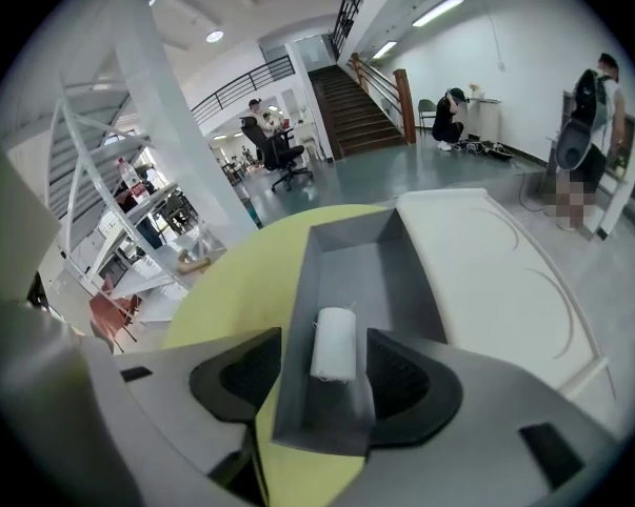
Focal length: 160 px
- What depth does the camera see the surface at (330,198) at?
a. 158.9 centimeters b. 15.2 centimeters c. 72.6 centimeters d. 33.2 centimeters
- a
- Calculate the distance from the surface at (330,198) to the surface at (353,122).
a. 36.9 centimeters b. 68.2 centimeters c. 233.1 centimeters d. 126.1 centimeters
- c
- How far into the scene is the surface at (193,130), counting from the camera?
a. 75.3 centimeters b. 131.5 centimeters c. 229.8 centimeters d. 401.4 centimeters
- a
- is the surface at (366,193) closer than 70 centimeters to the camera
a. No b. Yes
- a
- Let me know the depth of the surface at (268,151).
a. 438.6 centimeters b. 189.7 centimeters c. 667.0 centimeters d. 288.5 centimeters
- b
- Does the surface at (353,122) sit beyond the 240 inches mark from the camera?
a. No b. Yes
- a
